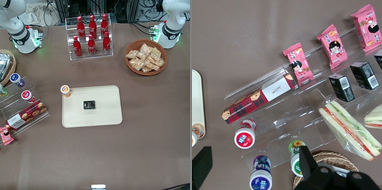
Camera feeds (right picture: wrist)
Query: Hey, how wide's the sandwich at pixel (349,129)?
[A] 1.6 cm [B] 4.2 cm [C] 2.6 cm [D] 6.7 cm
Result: D
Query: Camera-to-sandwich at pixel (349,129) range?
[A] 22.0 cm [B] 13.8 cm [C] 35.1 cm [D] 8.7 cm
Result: C
